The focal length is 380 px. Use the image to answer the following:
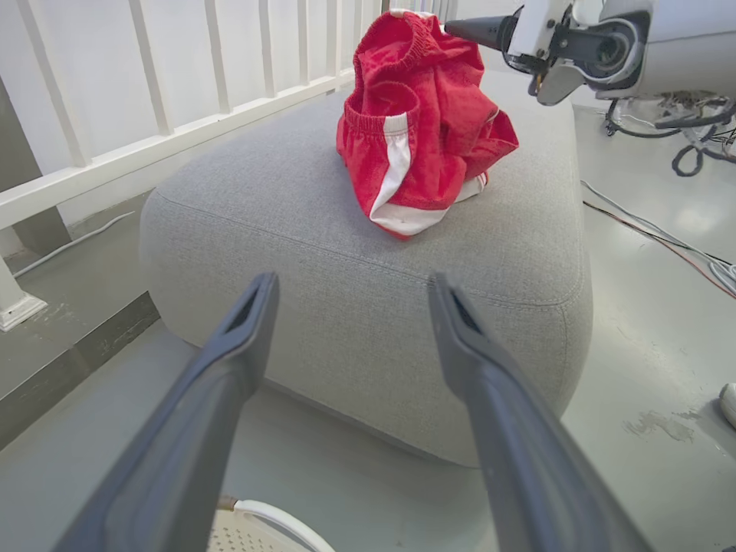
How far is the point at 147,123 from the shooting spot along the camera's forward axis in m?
0.90

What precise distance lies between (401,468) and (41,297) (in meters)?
0.65

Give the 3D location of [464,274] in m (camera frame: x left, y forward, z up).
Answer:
(-0.087, 0.346, 0.001)

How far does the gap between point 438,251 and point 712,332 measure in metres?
0.83

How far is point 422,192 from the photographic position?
34.1cm

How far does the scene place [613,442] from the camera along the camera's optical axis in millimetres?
592

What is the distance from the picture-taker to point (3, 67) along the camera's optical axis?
572 mm

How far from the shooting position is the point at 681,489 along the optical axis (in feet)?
1.78

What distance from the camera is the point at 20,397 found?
0.47m

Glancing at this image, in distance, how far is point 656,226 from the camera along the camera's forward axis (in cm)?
118.2

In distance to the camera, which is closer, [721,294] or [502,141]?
[502,141]

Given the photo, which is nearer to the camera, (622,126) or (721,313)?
(721,313)

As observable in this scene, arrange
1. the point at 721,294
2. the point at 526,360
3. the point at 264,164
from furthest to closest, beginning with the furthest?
the point at 721,294 → the point at 264,164 → the point at 526,360

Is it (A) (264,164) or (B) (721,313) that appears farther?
(B) (721,313)

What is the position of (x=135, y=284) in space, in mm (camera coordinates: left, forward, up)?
(417, 638, -15)

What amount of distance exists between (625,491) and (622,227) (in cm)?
87.2

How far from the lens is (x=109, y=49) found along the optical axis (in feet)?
2.47

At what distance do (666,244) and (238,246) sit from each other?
1230 millimetres

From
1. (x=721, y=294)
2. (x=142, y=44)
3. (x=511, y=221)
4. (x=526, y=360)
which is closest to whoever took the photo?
(x=526, y=360)

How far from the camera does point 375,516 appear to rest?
47.1cm

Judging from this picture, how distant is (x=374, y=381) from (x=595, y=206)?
3.861 feet

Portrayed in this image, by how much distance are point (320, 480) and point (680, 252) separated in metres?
1.15

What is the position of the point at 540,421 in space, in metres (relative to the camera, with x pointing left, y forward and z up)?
(-0.029, 0.067, -0.025)
